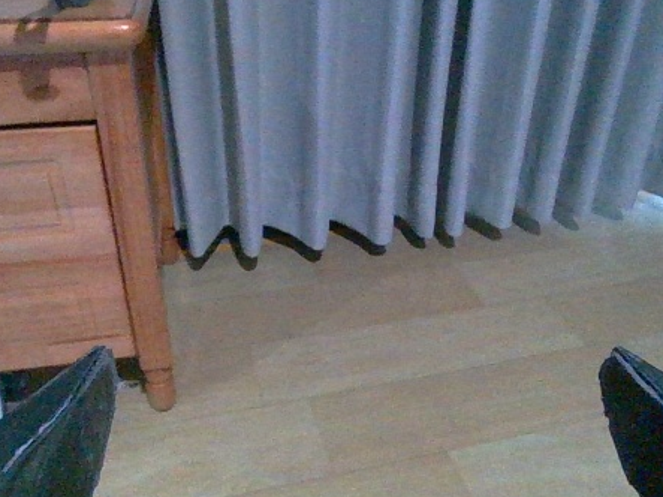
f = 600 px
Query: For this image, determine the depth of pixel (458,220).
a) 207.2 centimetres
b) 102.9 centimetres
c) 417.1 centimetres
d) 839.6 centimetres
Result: b
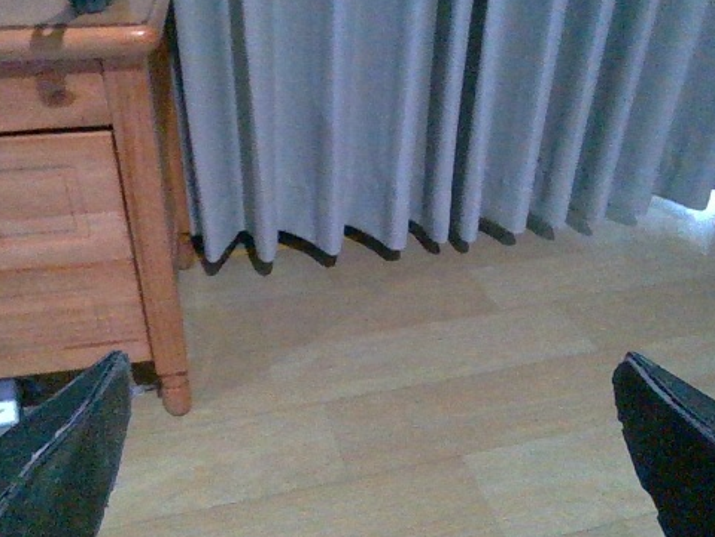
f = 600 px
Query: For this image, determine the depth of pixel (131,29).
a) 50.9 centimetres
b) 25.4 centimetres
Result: a
